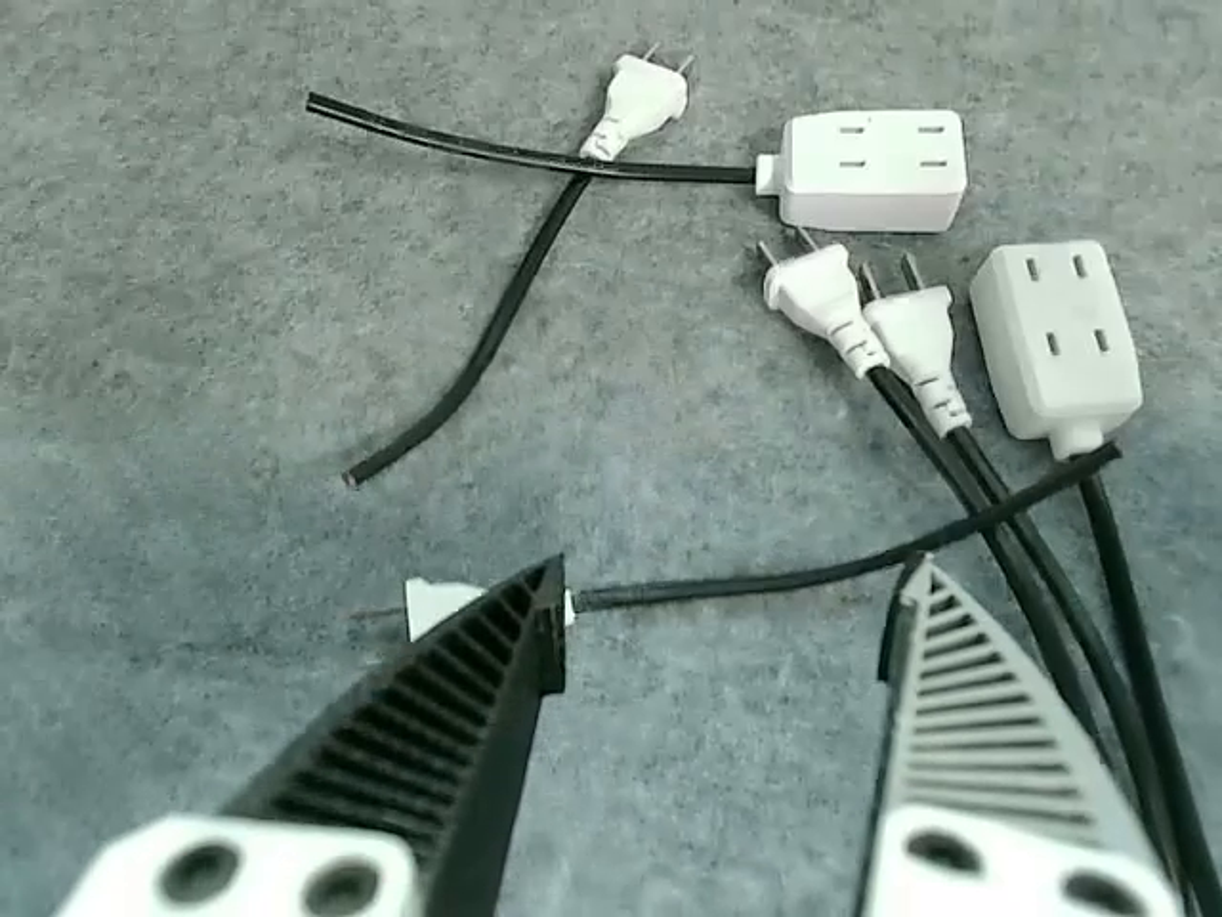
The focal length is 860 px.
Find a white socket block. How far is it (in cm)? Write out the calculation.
Location: (1058, 333)
Edges: (1029, 245), (1087, 448)
Size in the image = √((1087 − 1029)² + (448 − 245)²) = 211 px
Actual size ≈ 5.7 cm
Distance from the camera = focal length × actual size / size in the image = 860 × 5.7 / 211 = 23.2 cm
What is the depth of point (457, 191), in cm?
26.1
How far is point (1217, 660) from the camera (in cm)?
20.7
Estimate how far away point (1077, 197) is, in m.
0.26
